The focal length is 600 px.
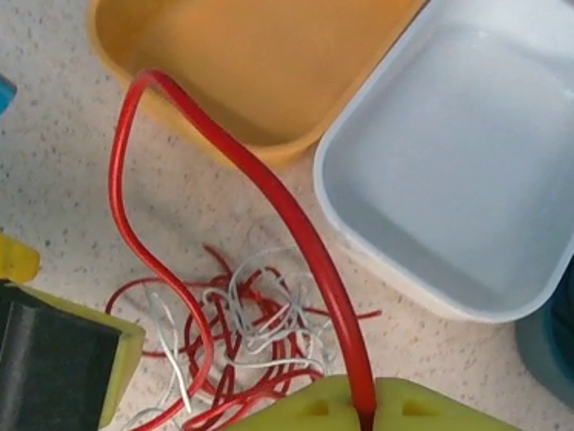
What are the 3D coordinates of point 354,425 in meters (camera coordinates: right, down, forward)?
(0.009, 0.026, 0.076)

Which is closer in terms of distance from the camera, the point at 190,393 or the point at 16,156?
the point at 190,393

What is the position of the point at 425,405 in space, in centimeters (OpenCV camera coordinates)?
(1.9, 2.5, 8.0)

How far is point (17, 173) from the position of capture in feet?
1.30

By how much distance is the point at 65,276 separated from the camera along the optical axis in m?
0.38

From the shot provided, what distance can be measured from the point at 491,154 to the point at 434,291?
15.2 centimetres

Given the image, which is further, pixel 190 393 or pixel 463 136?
pixel 463 136

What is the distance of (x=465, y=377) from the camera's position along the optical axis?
385 mm

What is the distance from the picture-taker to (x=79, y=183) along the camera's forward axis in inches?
15.70

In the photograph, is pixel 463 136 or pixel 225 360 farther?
pixel 463 136

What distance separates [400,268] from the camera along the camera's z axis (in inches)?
13.06

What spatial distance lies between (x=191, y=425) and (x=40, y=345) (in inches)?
7.38

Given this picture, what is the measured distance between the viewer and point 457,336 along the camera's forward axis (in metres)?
0.39

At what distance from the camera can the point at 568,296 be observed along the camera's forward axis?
1.320ft

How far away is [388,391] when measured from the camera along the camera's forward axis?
85 millimetres

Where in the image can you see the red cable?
(313,247)

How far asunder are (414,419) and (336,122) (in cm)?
29.4

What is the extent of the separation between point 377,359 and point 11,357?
246 millimetres
